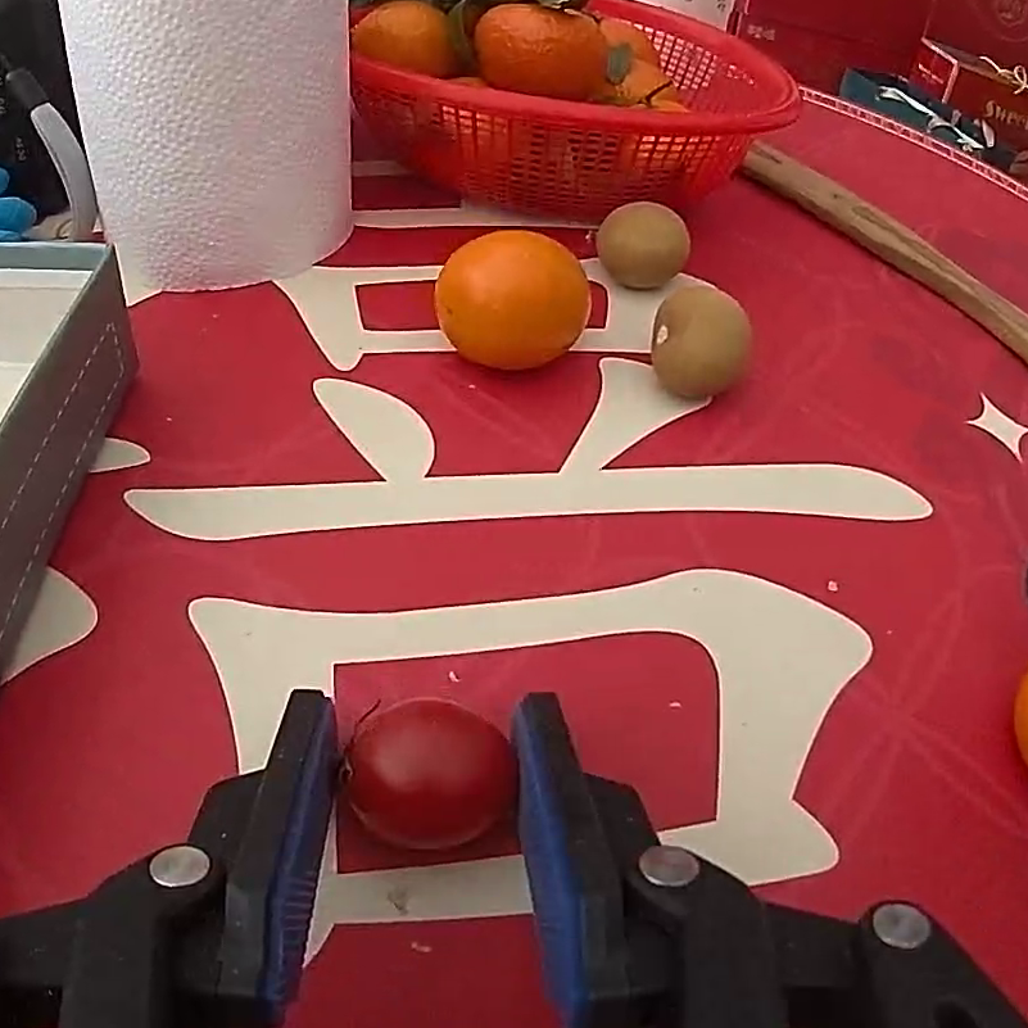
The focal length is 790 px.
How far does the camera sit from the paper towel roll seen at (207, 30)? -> 0.152 meters
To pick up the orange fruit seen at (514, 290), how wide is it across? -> 0.035 meters
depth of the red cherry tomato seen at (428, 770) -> 0.106 meters
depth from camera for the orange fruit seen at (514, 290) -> 0.165 meters
